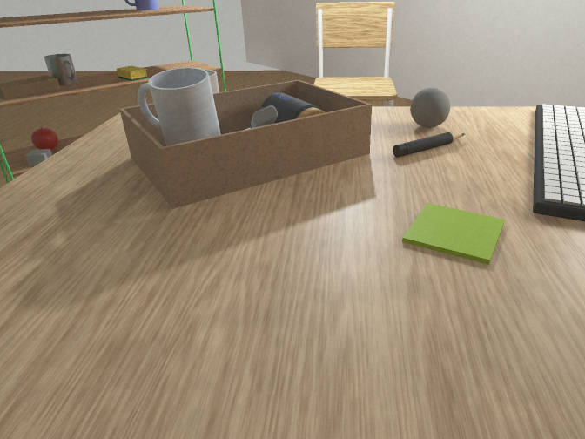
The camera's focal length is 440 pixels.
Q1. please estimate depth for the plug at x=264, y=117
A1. Roughly 600 mm

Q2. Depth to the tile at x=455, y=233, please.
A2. Roughly 442 mm

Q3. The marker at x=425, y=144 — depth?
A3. Roughly 645 mm

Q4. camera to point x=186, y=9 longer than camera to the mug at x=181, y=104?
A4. Yep

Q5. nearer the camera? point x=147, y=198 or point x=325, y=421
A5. Point x=325, y=421

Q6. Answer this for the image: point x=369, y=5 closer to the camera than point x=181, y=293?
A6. Nope

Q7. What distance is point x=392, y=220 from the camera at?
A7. Roughly 480 mm

